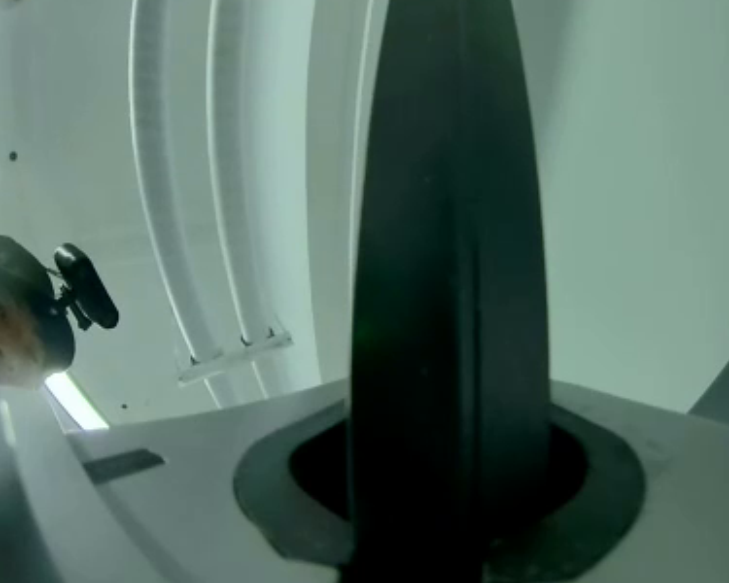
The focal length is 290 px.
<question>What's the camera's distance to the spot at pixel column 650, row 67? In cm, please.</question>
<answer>24.9 centimetres</answer>
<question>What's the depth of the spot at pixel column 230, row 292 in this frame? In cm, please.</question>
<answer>96.3 centimetres</answer>
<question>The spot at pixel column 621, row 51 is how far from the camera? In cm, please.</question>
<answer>27.8 centimetres</answer>
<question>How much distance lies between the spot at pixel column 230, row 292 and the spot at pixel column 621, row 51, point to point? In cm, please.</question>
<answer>119.0 centimetres</answer>
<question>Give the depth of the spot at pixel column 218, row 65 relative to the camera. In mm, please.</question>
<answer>573 millimetres</answer>
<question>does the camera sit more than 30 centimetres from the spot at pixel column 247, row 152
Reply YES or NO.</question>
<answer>YES</answer>
